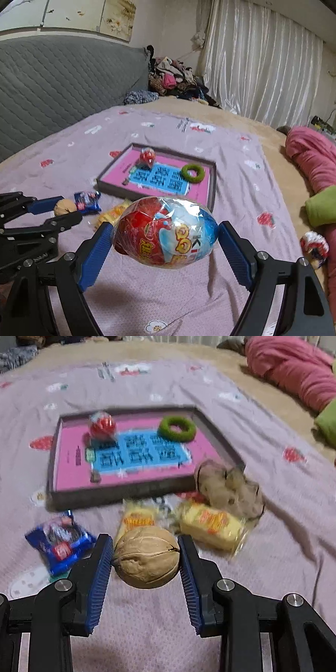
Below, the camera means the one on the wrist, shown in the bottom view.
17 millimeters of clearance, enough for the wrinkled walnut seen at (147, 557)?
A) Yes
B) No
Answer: B
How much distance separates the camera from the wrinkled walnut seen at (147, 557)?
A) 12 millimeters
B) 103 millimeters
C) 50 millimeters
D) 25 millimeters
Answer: B
